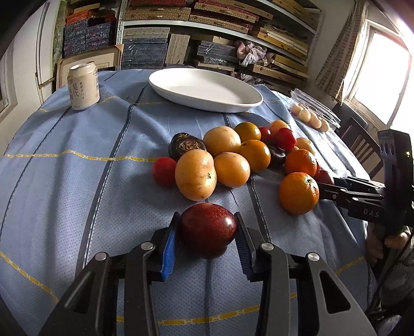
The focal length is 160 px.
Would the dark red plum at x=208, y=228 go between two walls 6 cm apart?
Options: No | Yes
Yes
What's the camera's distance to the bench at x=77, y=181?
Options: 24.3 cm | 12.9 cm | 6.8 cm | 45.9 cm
12.9 cm
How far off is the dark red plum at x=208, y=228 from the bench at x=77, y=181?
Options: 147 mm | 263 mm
147 mm
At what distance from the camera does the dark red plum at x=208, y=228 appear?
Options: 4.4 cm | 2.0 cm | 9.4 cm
9.4 cm
